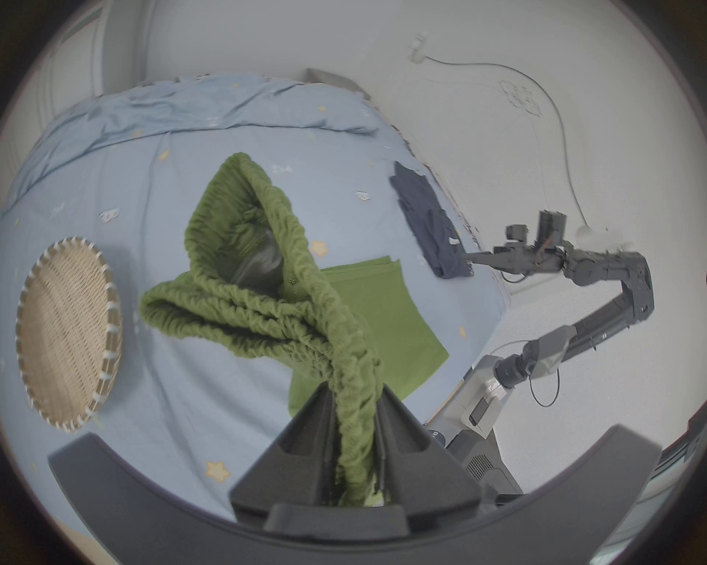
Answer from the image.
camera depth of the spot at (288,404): 0.25 m
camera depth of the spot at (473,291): 0.59 m
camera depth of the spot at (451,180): 0.78 m
